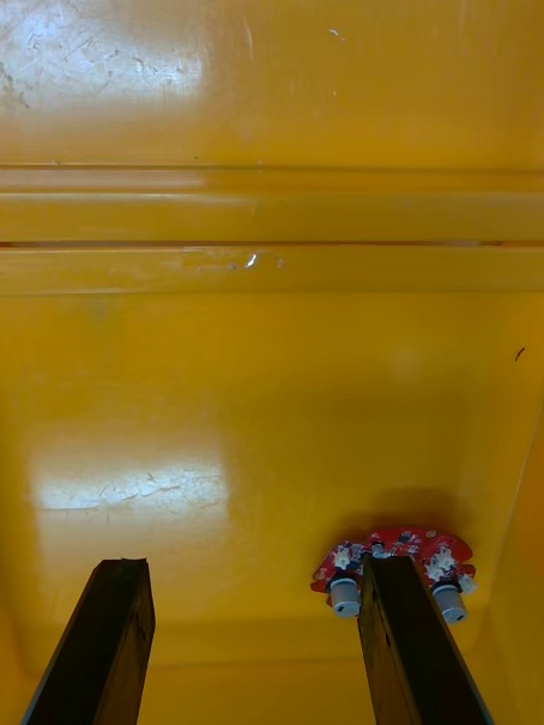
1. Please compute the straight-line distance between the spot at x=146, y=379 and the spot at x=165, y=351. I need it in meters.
approx 0.018 meters
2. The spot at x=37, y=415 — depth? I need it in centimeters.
Close to 23.2 centimeters.
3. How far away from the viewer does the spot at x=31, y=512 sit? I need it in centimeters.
That's 25.6 centimeters.
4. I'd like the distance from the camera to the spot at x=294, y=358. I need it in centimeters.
22.9 centimeters or so.
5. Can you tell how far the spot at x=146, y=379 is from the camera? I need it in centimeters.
Roughly 22.8 centimeters.
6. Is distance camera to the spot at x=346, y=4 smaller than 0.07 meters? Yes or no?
No.
